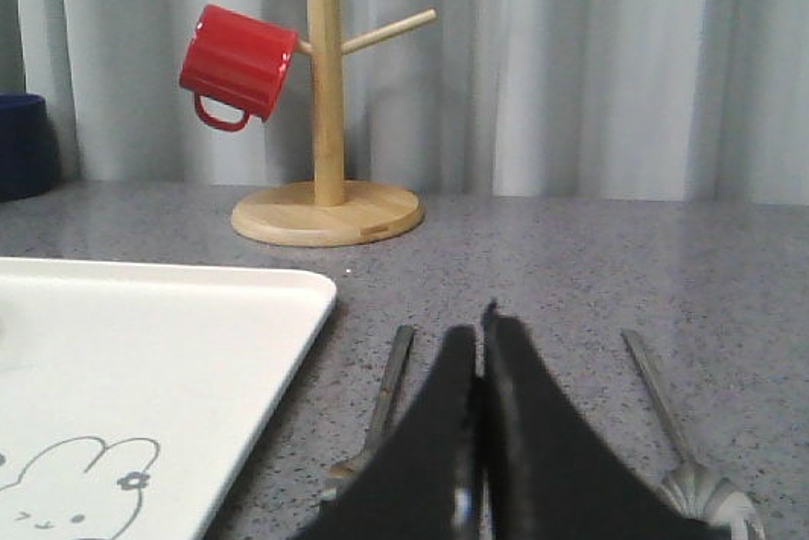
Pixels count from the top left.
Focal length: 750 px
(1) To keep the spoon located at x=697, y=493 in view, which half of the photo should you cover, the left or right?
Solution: left
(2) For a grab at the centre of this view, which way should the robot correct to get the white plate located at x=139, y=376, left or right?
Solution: left
